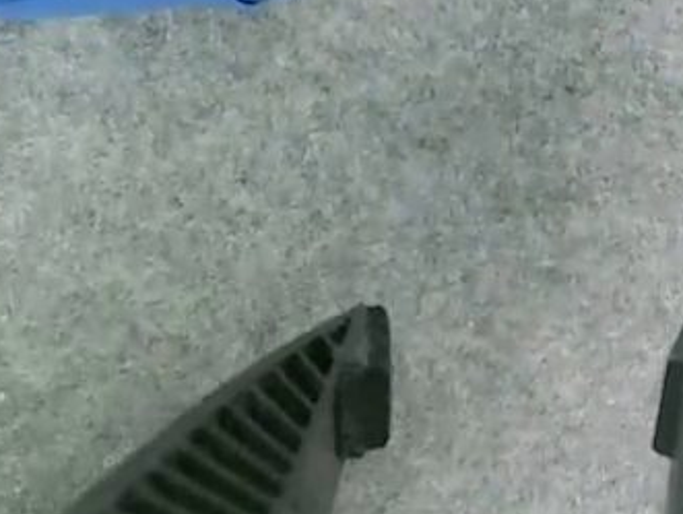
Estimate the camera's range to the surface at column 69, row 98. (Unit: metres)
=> roughly 0.267 m
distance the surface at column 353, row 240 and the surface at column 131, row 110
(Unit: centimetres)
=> roughly 7.5 cm
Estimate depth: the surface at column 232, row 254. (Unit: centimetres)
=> roughly 27.8 cm
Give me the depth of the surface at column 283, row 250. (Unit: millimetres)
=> roughly 281 mm
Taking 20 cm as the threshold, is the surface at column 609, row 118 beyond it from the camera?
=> yes
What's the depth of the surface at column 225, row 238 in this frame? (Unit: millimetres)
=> roughly 278 mm
